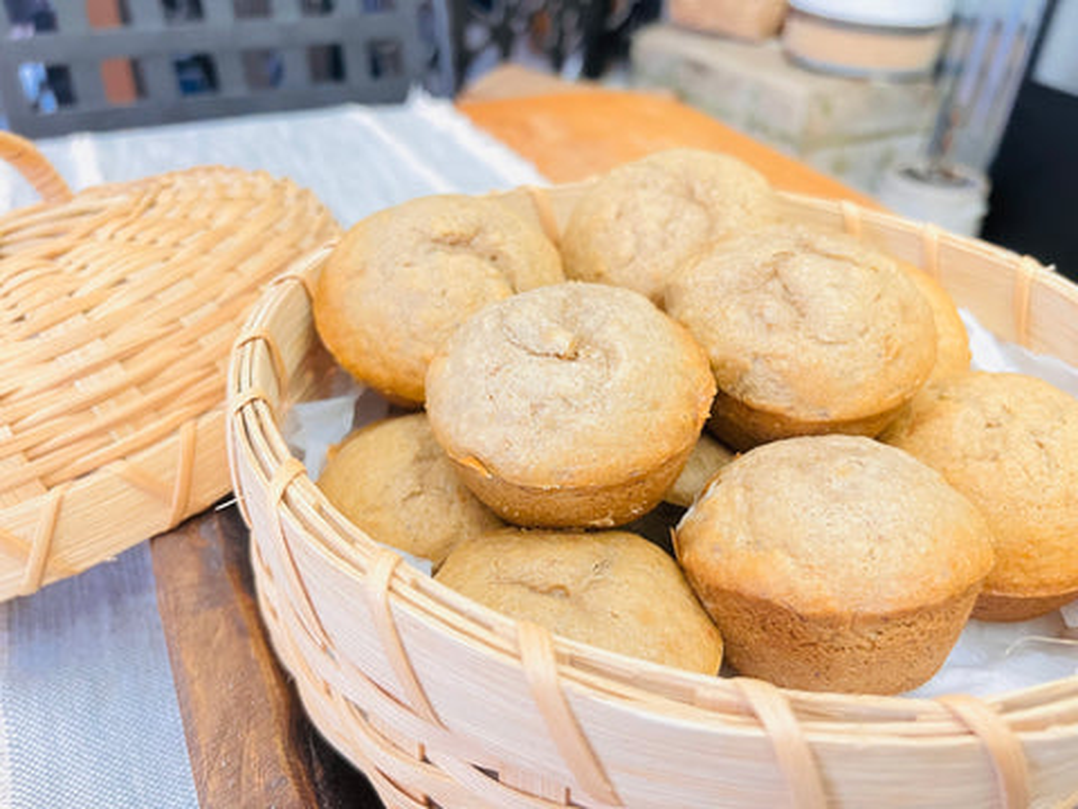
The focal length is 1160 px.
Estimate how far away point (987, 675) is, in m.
0.290
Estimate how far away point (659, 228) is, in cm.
35.1
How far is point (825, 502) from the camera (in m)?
0.266
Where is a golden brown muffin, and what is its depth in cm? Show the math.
Location: (834, 565)
Edges: (674, 535), (978, 589)
Span in the image = sqrt((978 - 674)**2 + (589 - 535)**2) = 309 px
Real span ~ 7.0 cm
Distance = focal length * real span / span in the image = 1160 * 7.0 / 309 = 26.3 cm
